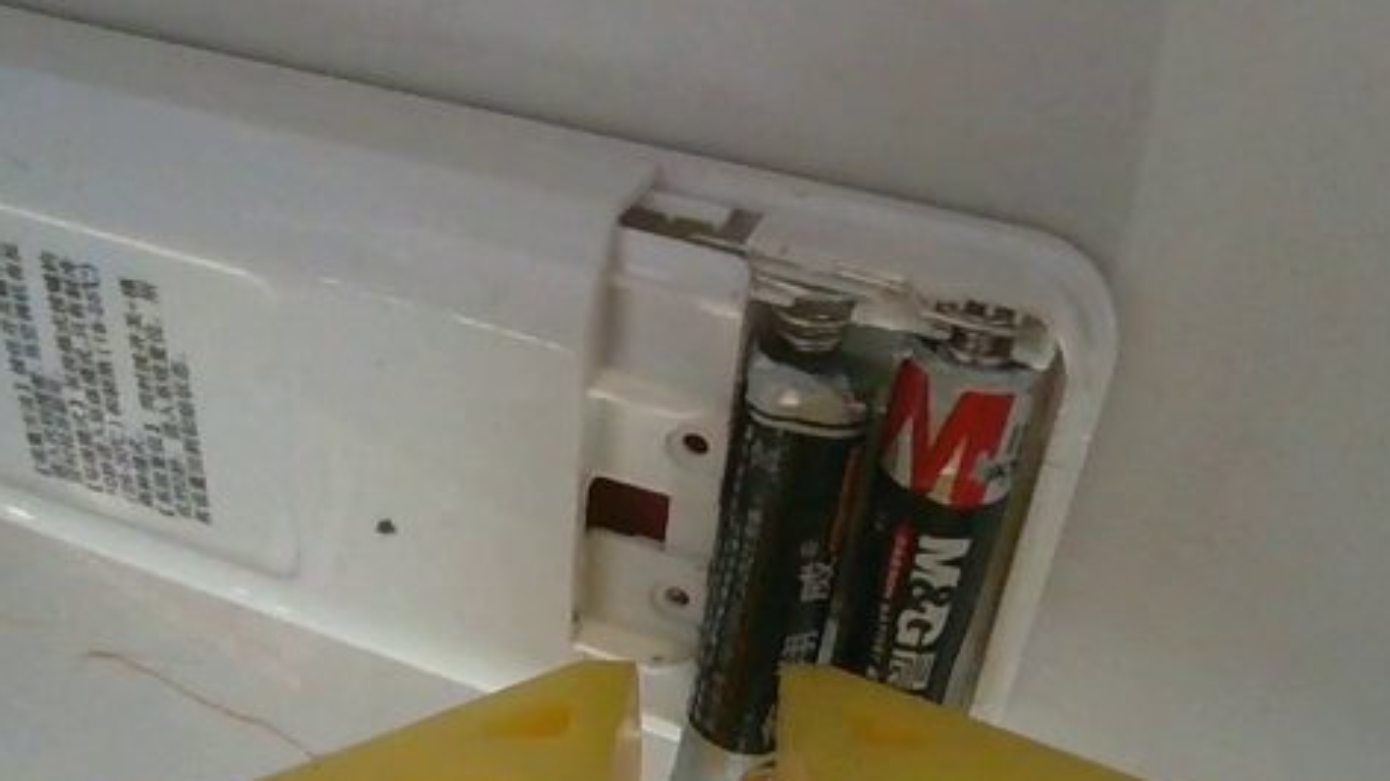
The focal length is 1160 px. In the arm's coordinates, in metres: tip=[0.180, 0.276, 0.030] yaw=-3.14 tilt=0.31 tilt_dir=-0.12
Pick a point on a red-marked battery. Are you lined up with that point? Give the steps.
Red-marked battery: pixel (943, 496)
Spot straight below the gripper: (716, 706)
Gap right in the picture ≈ 0.016 m
Gap up in the picture ≈ 0.022 m
Picture right, in the arm's axes = (cos(yaw), sin(yaw)) = (cos(-3.14), sin(-3.14)) = (-1.000, -0.002)
Picture up, in the arm's axes = (-sin(yaw), cos(yaw)) = (0.002, -1.000)
Move = gap right × picture right + gap up × picture up = 0.016 × (-1.000, -0.002) + 0.022 × (0.002, -1.000) = (-0.016, -0.022) m
Goal = tip + move = (0.180, 0.276) + (-0.016, -0.022) = (0.164, 0.254) m
Length of the move = √((-0.016)² + (-0.022)²) = 0.027 m
Lined up (within 0.02 m)? 0.027 ≥ 0.02, so no
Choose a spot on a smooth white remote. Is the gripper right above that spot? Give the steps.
Smooth white remote: pixel (260, 349)
Spot straight below the gripper: (716, 706)
Gap right in the picture ≈ -0.039 m
Gap up in the picture ≈ 0.026 m
Picture right, in the arm's axes = (cos(yaw), sin(yaw)) = (cos(-3.14), sin(-3.14)) = (-1.000, -0.002)
Picture up, in the arm's axes = (-sin(yaw), cos(yaw)) = (0.002, -1.000)
Move = gap right × picture right + gap up × picture up = -0.039 × (-1.000, -0.002) + 0.026 × (0.002, -1.000) = (0.039, -0.026) m
Goal = tip + move = (0.180, 0.276) + (0.039, -0.026) = (0.219, 0.250) m
Length of the move = √(0.039² + (-0.026)²) = 0.047 m
Lined up (within 0.02 m)? 0.047 ≥ 0.02, so no
